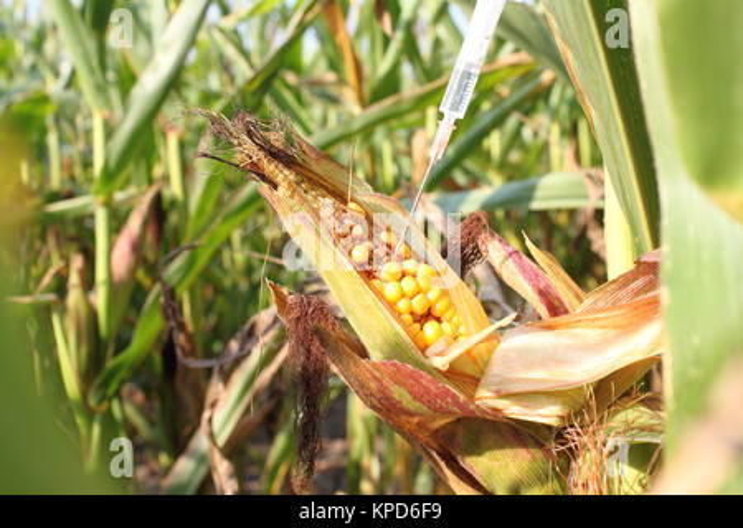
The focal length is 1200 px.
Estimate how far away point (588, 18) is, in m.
0.52
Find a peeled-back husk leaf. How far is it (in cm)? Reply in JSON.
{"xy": [327, 258], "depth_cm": 51.5}
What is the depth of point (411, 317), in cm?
53.1
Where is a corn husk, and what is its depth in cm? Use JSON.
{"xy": [491, 358], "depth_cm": 51.0}
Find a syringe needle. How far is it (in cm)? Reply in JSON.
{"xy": [415, 205], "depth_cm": 49.0}
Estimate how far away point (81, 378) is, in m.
0.95
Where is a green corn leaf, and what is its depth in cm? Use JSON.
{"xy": [410, 104], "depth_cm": 93.7}
